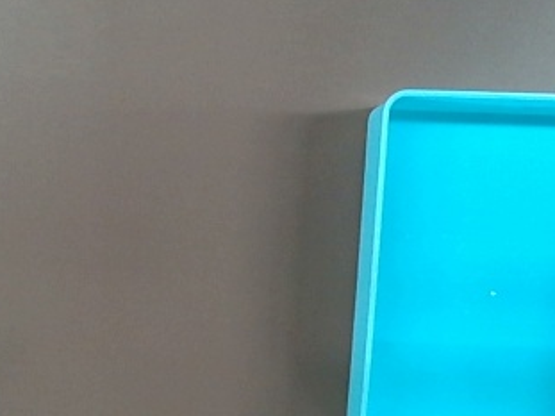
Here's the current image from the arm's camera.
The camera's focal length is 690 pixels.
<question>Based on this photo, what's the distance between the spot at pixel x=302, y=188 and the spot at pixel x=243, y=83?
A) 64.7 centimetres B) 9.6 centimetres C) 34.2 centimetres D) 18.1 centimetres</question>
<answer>B</answer>
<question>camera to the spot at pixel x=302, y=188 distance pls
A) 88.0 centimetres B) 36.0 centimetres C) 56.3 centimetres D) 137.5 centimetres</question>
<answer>C</answer>
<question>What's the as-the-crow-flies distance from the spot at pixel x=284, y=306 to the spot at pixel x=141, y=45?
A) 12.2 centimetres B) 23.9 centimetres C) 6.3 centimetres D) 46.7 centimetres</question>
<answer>B</answer>
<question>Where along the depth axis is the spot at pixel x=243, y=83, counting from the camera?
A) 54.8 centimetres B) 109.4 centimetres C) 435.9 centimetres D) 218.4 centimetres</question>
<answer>A</answer>
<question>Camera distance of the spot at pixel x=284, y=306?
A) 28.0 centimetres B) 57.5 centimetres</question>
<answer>B</answer>
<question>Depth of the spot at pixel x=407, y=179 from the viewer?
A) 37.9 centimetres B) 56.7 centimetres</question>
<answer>B</answer>
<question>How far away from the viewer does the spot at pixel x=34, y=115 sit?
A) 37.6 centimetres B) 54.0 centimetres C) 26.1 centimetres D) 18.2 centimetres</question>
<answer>B</answer>
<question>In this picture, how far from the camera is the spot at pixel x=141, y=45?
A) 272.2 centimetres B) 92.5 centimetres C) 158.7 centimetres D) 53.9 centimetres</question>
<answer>D</answer>
